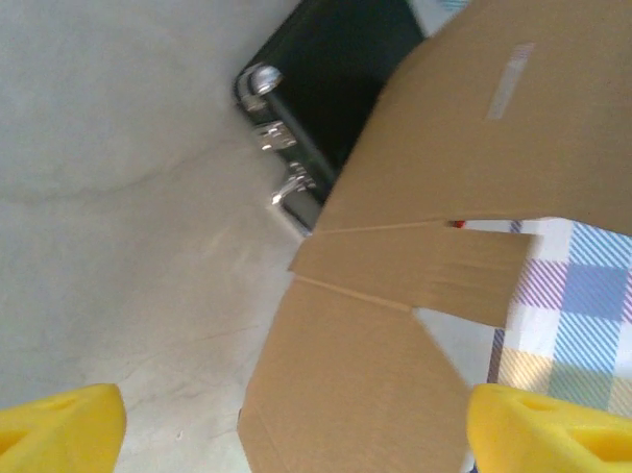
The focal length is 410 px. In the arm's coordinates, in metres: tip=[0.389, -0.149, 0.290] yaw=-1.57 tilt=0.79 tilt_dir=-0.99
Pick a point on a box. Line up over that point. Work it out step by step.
Box: pixel (503, 120)
Spot straight below the gripper: (56, 287)
Gap right in the image ≈ 0.124 m
Gap up in the image ≈ 0.086 m
Image right, in the arm's axes = (cos(yaw), sin(yaw)) = (cos(-1.57), sin(-1.57)) = (0.001, -1.000)
Image up, in the arm's axes = (-sin(yaw), cos(yaw)) = (1.000, 0.001)
Move = gap right × image right + gap up × image up = 0.124 × (0.001, -1.000) + 0.086 × (1.000, 0.001) = (0.086, -0.124) m
Goal = tip + move = (0.389, -0.149) + (0.086, -0.124) = (0.475, -0.273) m
Length of the move = √(0.086² + (-0.124)²) = 0.151 m
Lined up already (within 0.02 m)? 0.151 ≥ 0.02, so no
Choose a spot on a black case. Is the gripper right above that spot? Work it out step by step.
Black case: pixel (309, 89)
Spot straight below the gripper: (56, 287)
Gap right in the image ≈ 0.175 m
Gap up in the image ≈ 0.157 m
Image right, in the arm's axes = (cos(yaw), sin(yaw)) = (cos(-1.57), sin(-1.57)) = (0.001, -1.000)
Image up, in the arm's axes = (-sin(yaw), cos(yaw)) = (1.000, 0.001)
Move = gap right × image right + gap up × image up = 0.175 × (0.001, -1.000) + 0.157 × (1.000, 0.001) = (0.157, -0.175) m
Goal = tip + move = (0.389, -0.149) + (0.157, -0.175) = (0.546, -0.324) m
Length of the move = √(0.157² + (-0.175)²) = 0.235 m
Lined up (within 0.02 m)? 0.235 ≥ 0.02, so no
